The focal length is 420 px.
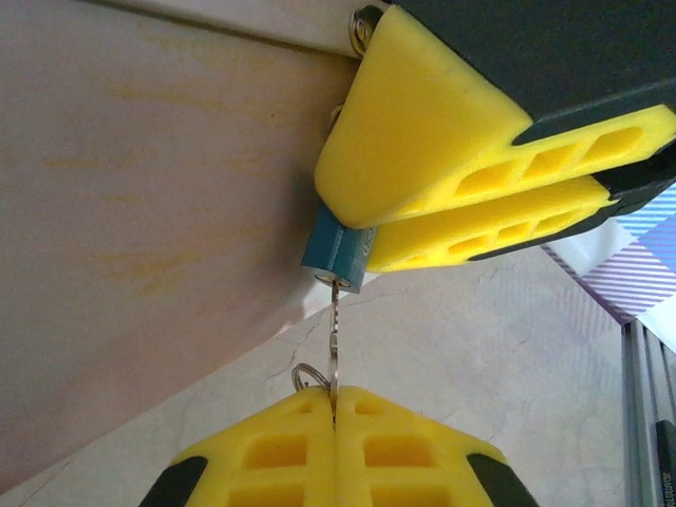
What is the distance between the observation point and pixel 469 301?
366 millimetres

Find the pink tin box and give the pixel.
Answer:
(158, 211)

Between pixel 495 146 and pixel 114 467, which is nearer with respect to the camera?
pixel 495 146

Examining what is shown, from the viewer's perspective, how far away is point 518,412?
0.993 feet

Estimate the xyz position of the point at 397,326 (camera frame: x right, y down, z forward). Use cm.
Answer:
(4.6, 5.0, 29.1)

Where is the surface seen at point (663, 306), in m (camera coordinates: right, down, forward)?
(0.460, 0.072, 0.569)

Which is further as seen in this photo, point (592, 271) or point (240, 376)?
point (592, 271)

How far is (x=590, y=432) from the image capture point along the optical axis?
1.107ft

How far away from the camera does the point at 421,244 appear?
0.09m

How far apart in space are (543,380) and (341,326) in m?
0.20

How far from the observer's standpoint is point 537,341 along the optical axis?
1.265 ft

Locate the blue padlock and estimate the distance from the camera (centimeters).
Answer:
(336, 254), 8.8 centimeters

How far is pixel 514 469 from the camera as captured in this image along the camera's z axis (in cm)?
26.3

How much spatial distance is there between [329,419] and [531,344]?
1.174 ft

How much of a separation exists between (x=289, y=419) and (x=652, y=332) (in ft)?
2.28

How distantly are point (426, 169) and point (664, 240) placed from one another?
63.9cm

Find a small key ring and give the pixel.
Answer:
(306, 375)

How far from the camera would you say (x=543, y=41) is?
0.07 metres

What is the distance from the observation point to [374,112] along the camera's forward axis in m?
0.08

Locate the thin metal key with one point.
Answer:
[336, 317]

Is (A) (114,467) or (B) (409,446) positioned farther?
(A) (114,467)
